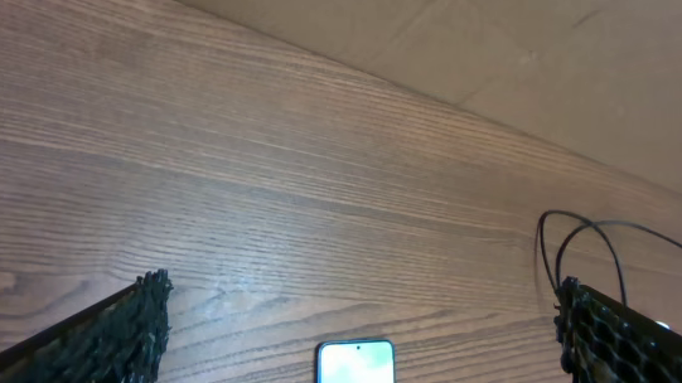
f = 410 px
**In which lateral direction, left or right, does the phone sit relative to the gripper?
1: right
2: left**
2

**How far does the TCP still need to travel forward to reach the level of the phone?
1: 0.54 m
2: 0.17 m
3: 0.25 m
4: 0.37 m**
2

